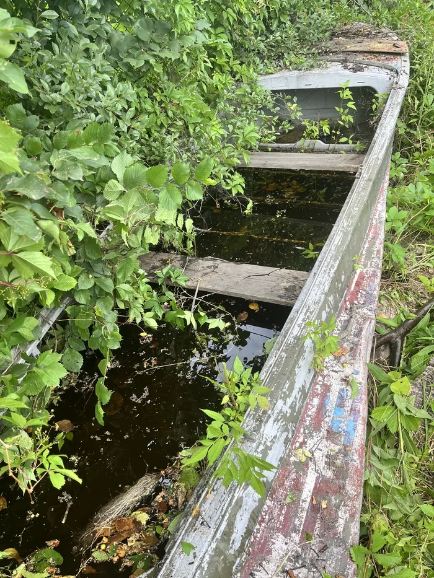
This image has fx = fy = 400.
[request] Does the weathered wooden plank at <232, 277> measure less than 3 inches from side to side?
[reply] Nope.
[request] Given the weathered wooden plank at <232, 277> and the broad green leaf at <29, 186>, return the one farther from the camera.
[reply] The weathered wooden plank.
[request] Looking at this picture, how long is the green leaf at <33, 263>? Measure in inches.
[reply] 4.1 inches.
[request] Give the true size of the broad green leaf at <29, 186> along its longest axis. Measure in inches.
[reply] 4.1 inches.
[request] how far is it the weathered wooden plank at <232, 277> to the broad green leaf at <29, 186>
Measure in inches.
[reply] 48.9 inches.
